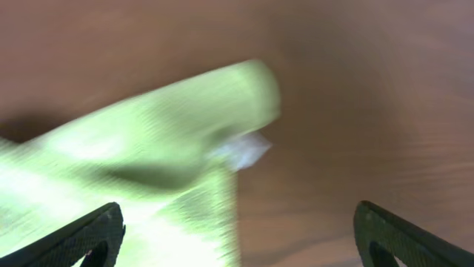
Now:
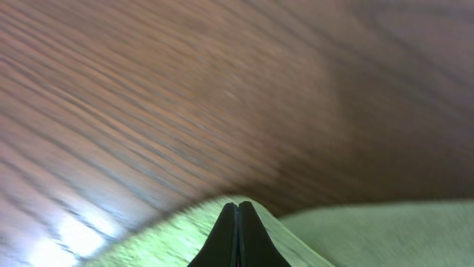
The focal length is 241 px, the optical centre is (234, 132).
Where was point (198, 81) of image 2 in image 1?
out of view
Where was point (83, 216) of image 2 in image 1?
out of view
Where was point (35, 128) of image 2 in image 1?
out of view
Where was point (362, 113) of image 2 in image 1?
[104, 33]
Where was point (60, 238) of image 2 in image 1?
out of view
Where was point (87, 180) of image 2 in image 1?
out of view
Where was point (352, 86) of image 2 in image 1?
[90, 10]
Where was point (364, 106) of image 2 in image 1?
[105, 26]
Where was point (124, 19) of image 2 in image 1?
out of view
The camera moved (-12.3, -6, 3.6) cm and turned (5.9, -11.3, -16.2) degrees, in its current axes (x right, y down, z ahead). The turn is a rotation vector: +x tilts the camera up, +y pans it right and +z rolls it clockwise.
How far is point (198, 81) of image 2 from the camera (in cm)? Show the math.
Same point in image 1: out of view, so can't triangulate
Estimated depth ≈ 15.7 cm
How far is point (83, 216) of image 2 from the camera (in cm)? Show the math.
Same point in image 1: out of view, so can't triangulate
Estimated depth ≈ 13.9 cm
